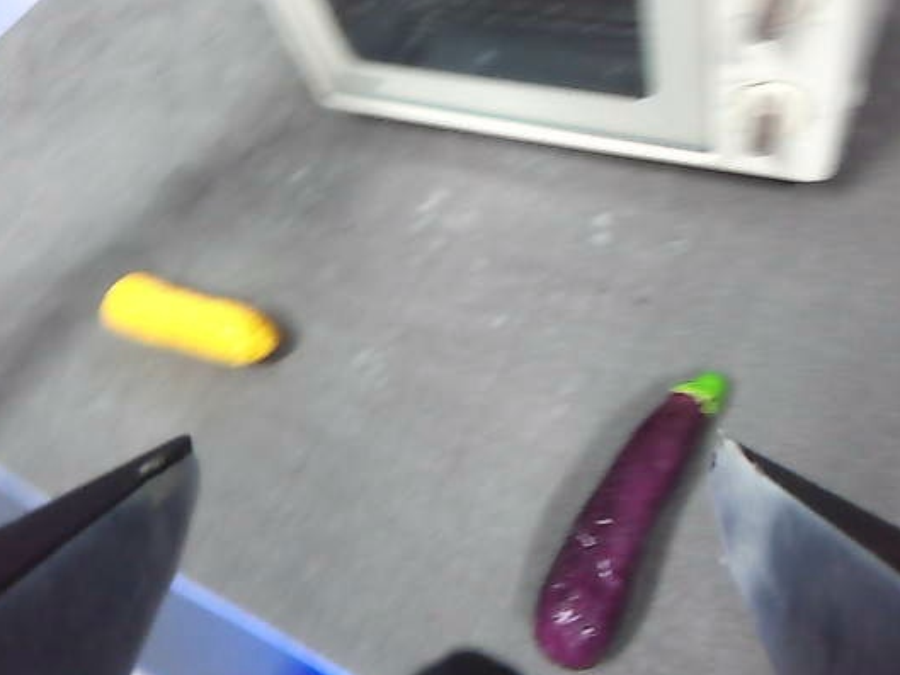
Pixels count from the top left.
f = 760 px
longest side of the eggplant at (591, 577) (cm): 15
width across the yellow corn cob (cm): 4
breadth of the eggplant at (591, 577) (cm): 3
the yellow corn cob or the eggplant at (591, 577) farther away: yellow corn cob
